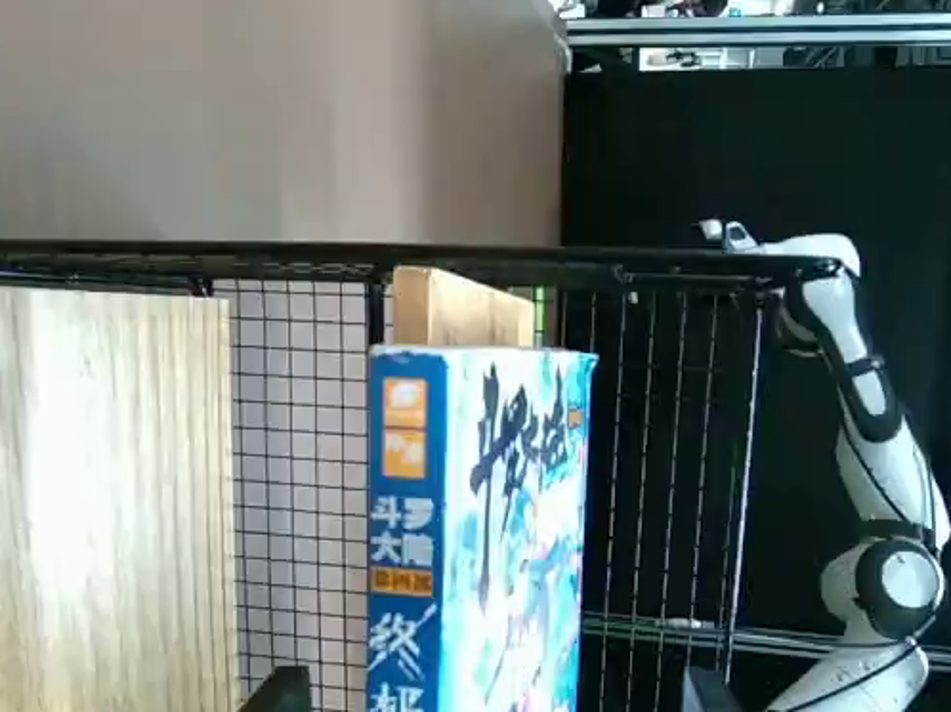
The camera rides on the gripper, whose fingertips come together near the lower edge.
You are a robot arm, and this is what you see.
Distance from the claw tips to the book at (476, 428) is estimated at 55 millimeters.
